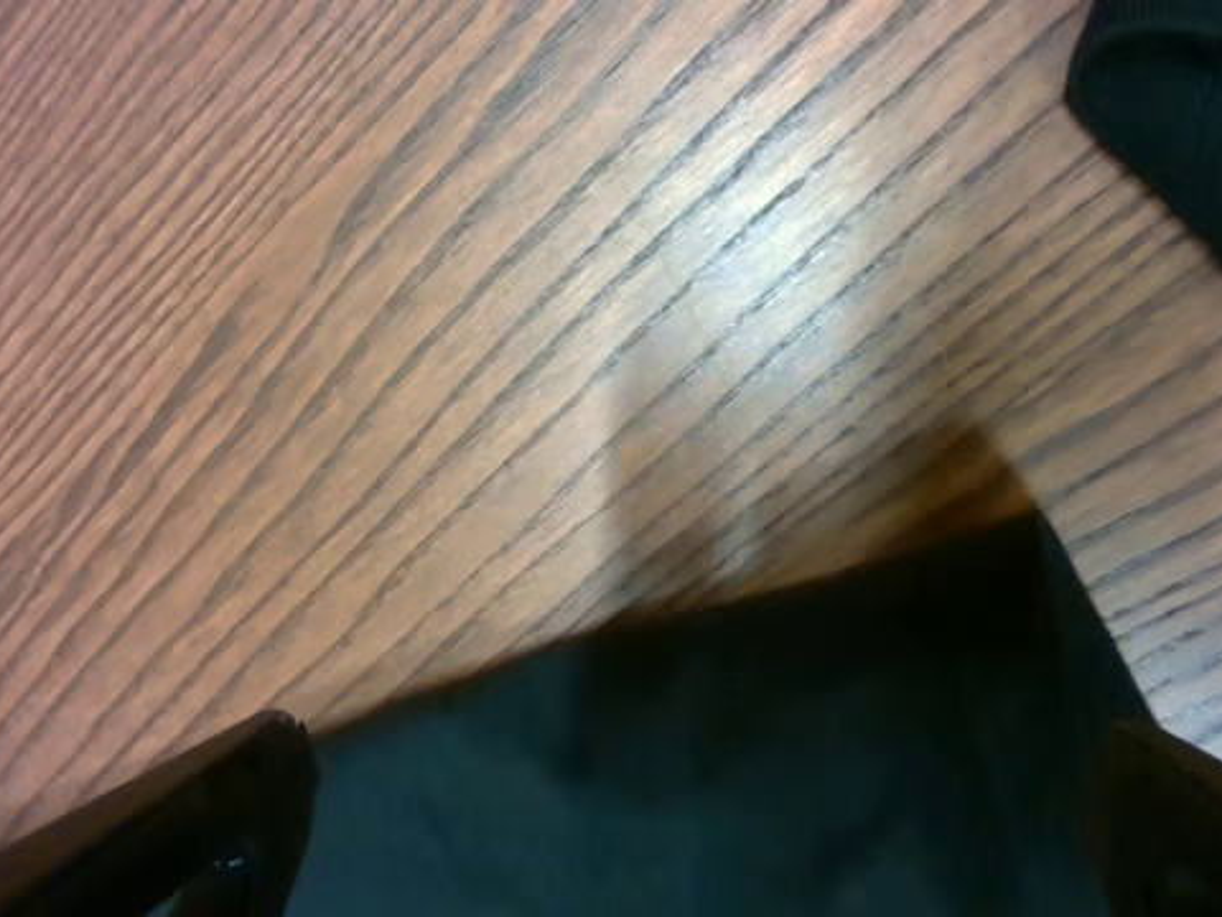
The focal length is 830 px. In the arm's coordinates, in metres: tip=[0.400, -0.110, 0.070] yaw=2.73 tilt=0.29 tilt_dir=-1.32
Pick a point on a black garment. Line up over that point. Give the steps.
Black garment: pixel (800, 752)
Going straight down, the gripper lands at: (765, 551)
Offset right in the picture ~ 0.009 m
Offset up in the picture ~ -0.042 m
Picture right, in the arm's axes = (cos(yaw), sin(yaw)) = (cos(2.73), sin(2.73)) = (-0.916, 0.400)
Picture up, in the arm's axes = (-sin(yaw), cos(yaw)) = (-0.400, -0.916)
Move = offset right * picture right + offset up * picture up = 0.009 * (-0.916, 0.400) + (-0.042) * (-0.400, -0.916) = (0.009, 0.042) m
New position = tip + move = (0.400, -0.110) + (0.009, 0.042) = (0.409, -0.068) m
Distance to move = sqrt(0.009**2 + 0.042**2) = 0.043 m
Lined up before moving (within 0.02 m)? 0.043 >= 0.02, so no
